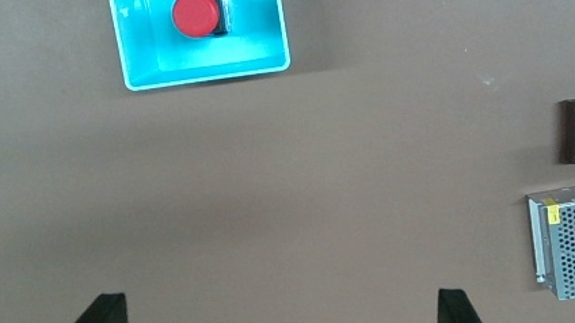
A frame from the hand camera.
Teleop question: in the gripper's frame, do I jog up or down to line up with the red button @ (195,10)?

up

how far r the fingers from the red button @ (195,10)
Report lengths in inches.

12.4in

